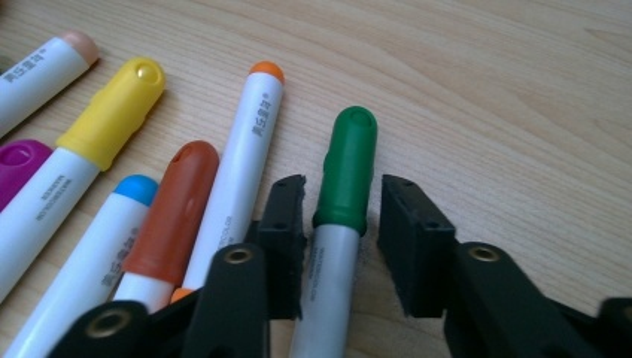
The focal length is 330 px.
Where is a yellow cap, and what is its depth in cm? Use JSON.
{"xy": [115, 109], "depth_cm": 11.6}
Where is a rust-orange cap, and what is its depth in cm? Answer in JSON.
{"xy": [175, 202], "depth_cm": 10.0}
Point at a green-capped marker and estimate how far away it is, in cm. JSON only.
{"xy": [343, 179], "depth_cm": 10.0}
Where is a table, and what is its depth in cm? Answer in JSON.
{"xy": [483, 82], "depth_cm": 14.1}
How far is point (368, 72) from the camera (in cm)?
14.3
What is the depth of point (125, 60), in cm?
14.5
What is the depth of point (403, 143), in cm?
12.8
